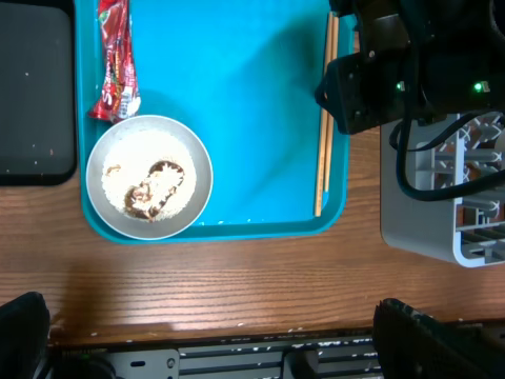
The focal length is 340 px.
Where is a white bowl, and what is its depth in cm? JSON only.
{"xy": [140, 230], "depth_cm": 35.1}
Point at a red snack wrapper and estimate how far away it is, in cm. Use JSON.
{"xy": [117, 106], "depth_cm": 33.6}
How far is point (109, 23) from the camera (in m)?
0.336
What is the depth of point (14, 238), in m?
0.348
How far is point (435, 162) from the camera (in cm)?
36.6
